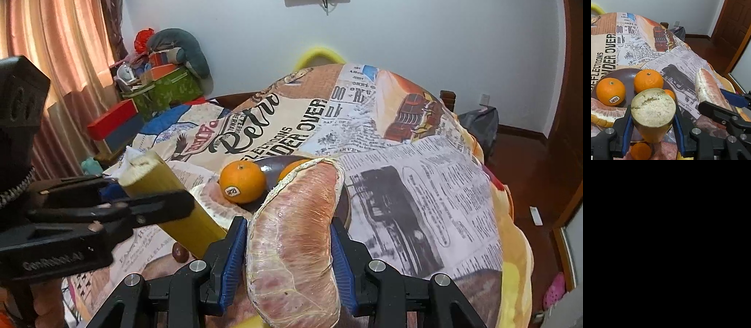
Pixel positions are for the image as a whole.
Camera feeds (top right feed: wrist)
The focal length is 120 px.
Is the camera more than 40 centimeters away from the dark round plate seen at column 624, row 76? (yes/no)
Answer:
no
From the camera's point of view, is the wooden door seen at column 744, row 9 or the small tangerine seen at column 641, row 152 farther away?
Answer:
the wooden door
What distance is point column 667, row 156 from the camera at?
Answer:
19.0 centimeters
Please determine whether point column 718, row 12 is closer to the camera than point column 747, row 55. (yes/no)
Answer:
no
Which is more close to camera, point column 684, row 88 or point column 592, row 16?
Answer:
point column 684, row 88
